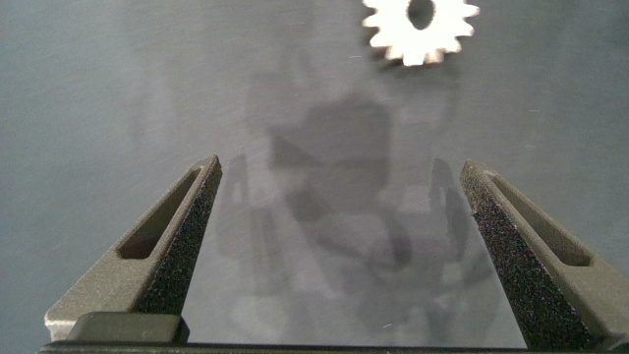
Q1. Please tell me the depth of the point at [340, 242] as seen from the camera.
1. 6.9 cm
2. 16.2 cm
3. 10.6 cm
4. 4.5 cm
A1. 2

Q2. Check whether the distance from the camera to the point at [58, 136] is below 6.5 cm.
1. No
2. Yes
A2. 1

Q3. Ranking the point at [144, 259] and the point at [444, 45] by distance from the camera, which comes out farther?
1. the point at [144, 259]
2. the point at [444, 45]
A3. 2

Q4. From this vantage point, how far off is the point at [223, 288]?
1. 50.4 cm
2. 29.0 cm
3. 16.7 cm
A4. 3

Q5. In this picture, how far from the camera is the point at [334, 271]?
1. 3.5 cm
2. 7.6 cm
3. 1.6 cm
4. 16.5 cm
A5. 4

Q6. Judging from the image, how far is the point at [340, 242] from the point at [334, 271]?
A6. 1.6 cm.

